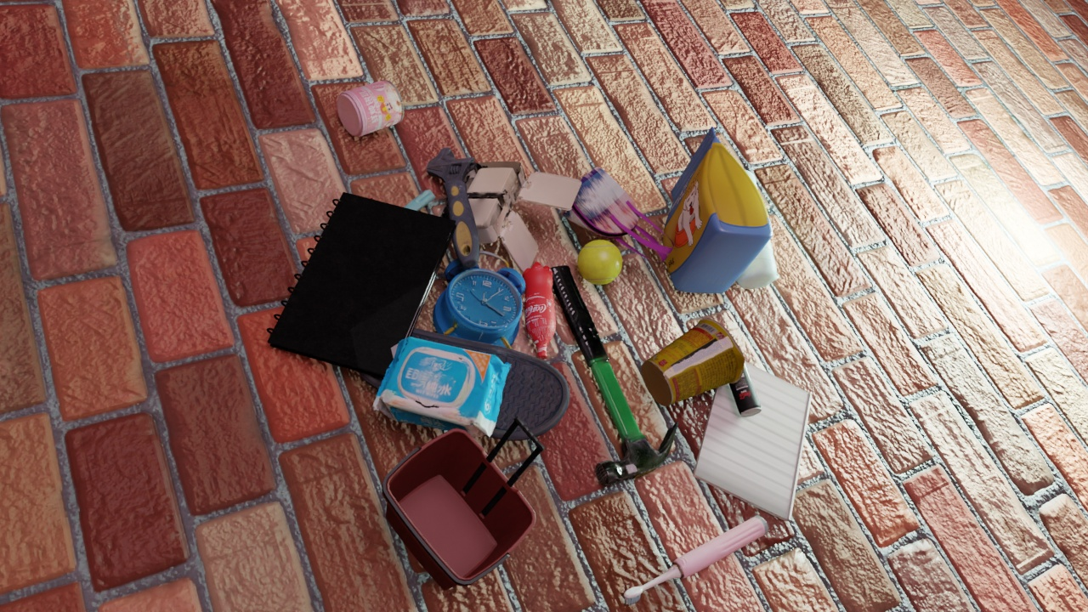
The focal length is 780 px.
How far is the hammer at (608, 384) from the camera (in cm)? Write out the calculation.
Edges: (566, 266), (616, 483)
Real size parallel to the image plane ~ 30.3 cm
Size in the image = sqrt((616 - 566)**2 + (483 - 266)**2) = 223 px
Depth = focal length * real size / size in the image = 780 * 30.3 / 223 = 106.0 cm
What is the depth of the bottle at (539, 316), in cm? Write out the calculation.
Edges: (536, 262), (542, 359)
Real size parallel to the image plane ~ 13.3 cm
Size in the image = sqrt((542 - 536)**2 + (359 - 262)**2) = 97 px
Depth = focal length * real size / size in the image = 780 * 13.3 / 97 = 106.9 cm
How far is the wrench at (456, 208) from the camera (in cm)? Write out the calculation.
Edges: (438, 152), (478, 266)
Real size parallel to the image plane ~ 16.8 cm
Size in the image = sqrt((478 - 438)**2 + (266 - 152)**2) = 121 px
Depth = focal length * real size / size in the image = 780 * 16.8 / 121 = 108.3 cm
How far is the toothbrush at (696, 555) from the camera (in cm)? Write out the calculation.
Edges: (623, 600), (766, 521)
Real size parallel to the image plane ~ 20.0 cm
Size in the image = sqrt((766 - 623)**2 + (600 - 521)**2) = 163 px
Depth = focal length * real size / size in the image = 780 * 20.0 / 163 = 95.7 cm
